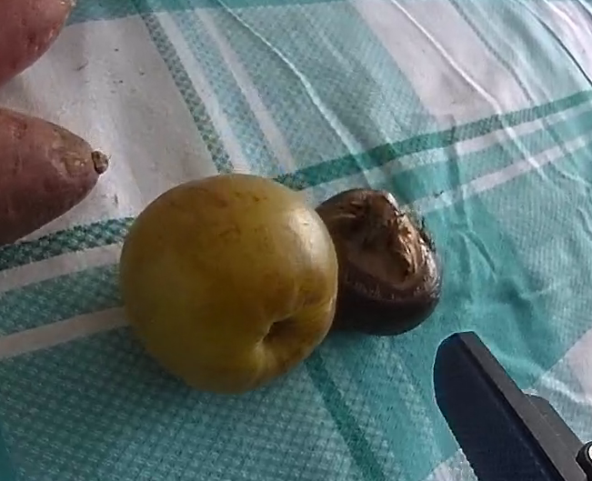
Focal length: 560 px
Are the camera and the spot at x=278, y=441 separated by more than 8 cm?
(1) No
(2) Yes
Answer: 2
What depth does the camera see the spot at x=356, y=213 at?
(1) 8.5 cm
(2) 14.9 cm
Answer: 2
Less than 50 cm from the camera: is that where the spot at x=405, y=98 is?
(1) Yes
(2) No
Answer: 1
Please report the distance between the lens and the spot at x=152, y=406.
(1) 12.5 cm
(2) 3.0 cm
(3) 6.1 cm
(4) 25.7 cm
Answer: 1
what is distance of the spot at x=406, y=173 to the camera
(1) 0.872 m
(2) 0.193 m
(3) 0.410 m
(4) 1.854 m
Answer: 2
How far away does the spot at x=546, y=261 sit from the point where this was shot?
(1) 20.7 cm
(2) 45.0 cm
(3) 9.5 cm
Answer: 1
